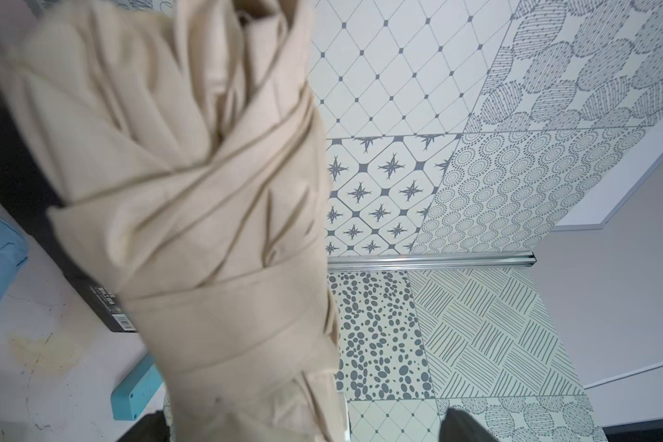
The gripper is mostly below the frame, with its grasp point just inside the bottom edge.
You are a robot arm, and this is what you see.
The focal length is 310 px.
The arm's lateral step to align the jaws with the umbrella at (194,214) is 22 millimetres left.
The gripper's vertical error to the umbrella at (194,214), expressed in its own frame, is 67 millimetres up.
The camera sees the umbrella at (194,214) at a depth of 61 millimetres.
